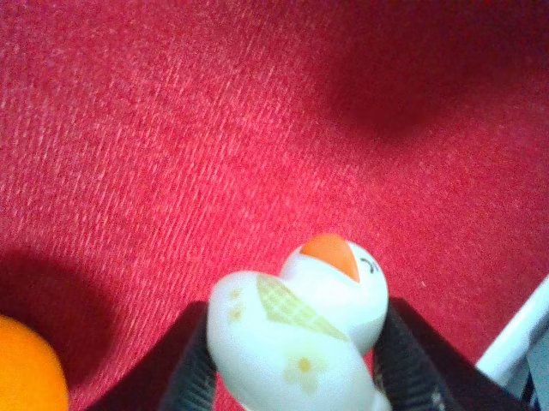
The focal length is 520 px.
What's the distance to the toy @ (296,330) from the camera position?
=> roughly 0.093 metres
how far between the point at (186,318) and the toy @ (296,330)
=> roughly 0.025 metres
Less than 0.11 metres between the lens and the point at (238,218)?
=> no
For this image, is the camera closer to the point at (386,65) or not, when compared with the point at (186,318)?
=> no
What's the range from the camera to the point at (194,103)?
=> roughly 0.187 metres
